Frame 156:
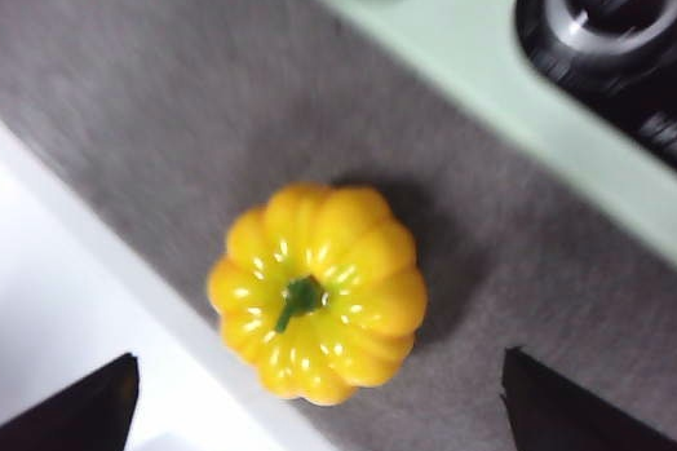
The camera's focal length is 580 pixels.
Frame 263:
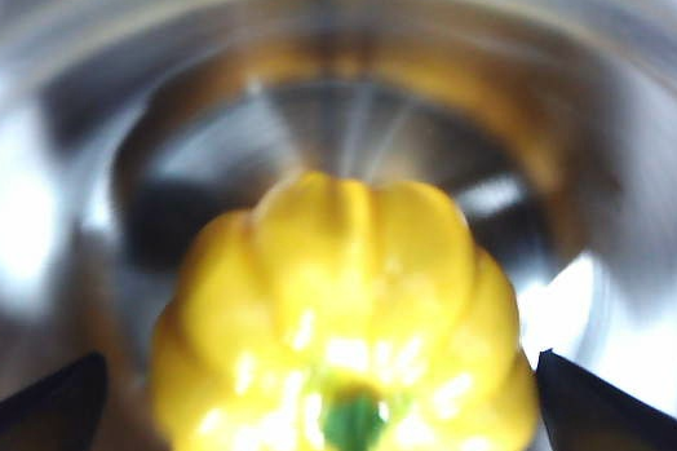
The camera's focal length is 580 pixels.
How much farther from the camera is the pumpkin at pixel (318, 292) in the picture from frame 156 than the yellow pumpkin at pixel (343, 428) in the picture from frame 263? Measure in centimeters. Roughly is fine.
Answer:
10
